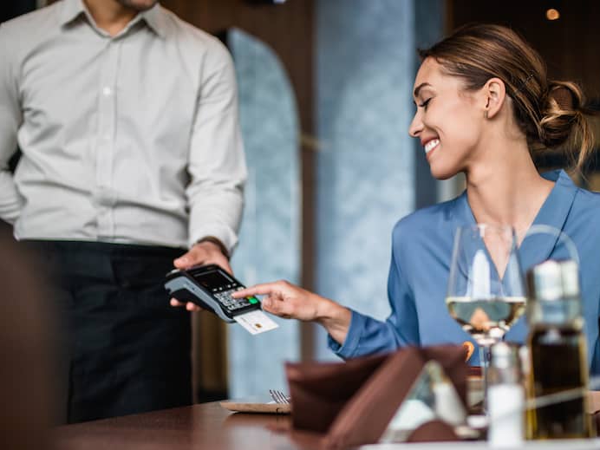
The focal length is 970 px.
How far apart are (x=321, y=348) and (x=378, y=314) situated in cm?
45

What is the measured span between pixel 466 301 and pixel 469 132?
77 cm

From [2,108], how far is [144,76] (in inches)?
12.6

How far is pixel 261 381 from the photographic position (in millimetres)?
5553

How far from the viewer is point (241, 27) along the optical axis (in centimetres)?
516

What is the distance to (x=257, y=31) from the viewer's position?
5.35 meters

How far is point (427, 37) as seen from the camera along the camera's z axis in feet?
19.0

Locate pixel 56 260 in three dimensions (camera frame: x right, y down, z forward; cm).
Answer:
(-51, 7, 204)

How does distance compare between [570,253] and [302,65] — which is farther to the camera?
[302,65]

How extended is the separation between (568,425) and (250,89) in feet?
15.1

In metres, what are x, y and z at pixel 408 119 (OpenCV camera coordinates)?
(0.68, -0.66, 6.02)

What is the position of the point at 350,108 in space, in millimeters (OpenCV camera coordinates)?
(325, -743, 6209)

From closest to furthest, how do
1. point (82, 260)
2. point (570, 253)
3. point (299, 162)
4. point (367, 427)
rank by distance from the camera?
point (367, 427), point (570, 253), point (82, 260), point (299, 162)

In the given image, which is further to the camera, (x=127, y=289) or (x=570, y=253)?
(x=127, y=289)

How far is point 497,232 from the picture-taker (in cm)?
102

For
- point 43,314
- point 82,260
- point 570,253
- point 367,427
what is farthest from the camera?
point 82,260

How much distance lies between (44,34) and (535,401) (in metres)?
1.64

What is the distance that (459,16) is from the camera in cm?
555

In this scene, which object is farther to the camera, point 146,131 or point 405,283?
point 146,131

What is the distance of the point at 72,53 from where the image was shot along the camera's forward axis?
2.18m

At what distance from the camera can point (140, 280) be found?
2.06 meters

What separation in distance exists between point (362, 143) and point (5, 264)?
18.9 feet

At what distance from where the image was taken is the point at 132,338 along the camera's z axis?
2.05 meters
